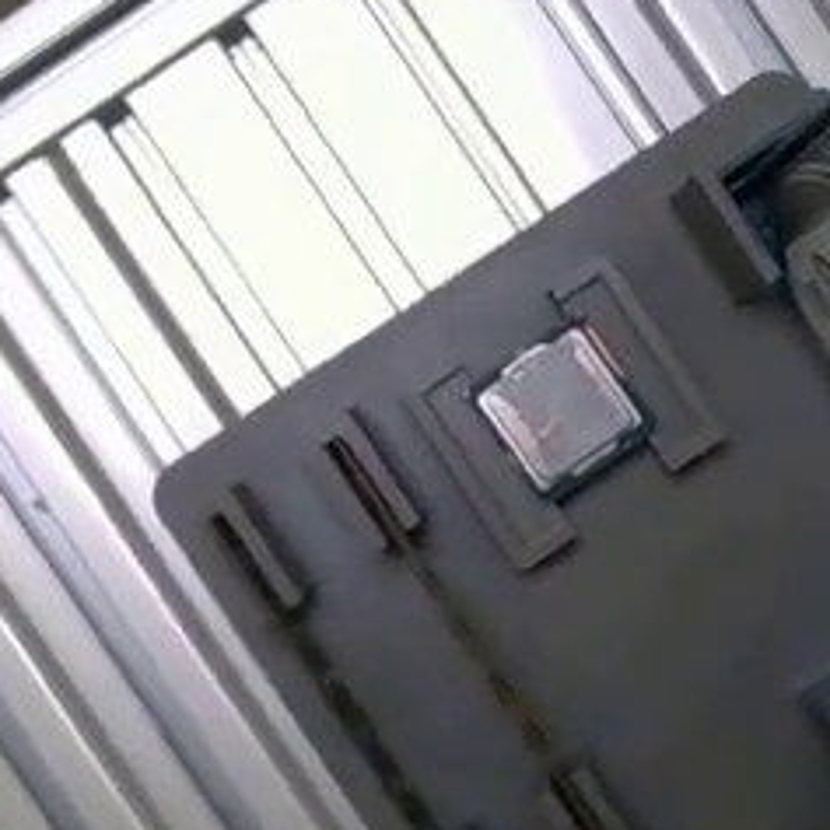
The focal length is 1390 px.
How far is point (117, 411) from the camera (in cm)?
37.4
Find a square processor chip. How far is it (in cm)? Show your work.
Position in the image: (558, 404)
Opposite edges: (523, 351), (597, 466)
Apparent size = √((597 - 523)² + (466 - 351)²) = 137 px
Actual size ≈ 3.5 cm
Depth = focal length · actual size / apparent size = 1390 · 3.5 / 137 = 35.5 cm
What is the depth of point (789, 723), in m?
0.367
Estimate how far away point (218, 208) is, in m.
0.373
